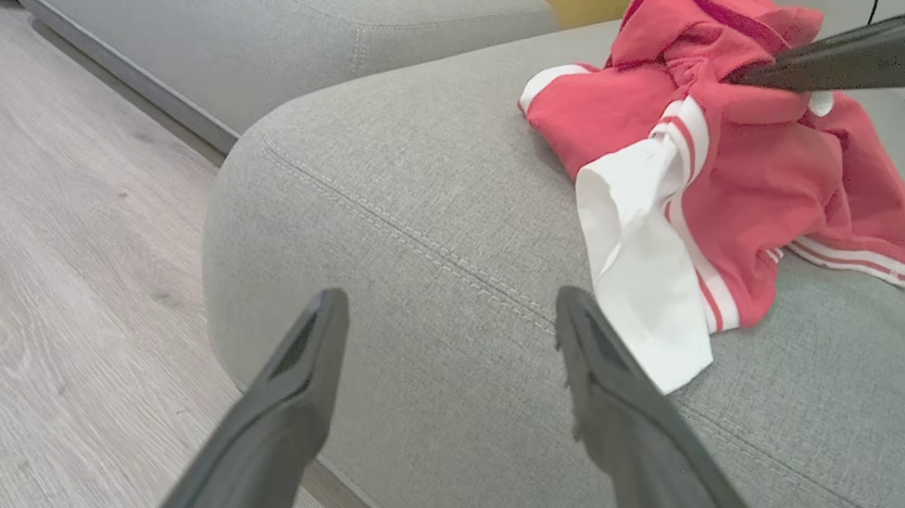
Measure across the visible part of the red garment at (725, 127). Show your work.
Physical size ≈ 21.5 cm
Edge pixels: (625, 17), (853, 268)
Size in the image = sqrt((853 - 625)^2 + (268 - 17)^2) = 339 px
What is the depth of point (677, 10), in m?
0.311
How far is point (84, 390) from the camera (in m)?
0.546
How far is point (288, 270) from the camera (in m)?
0.363
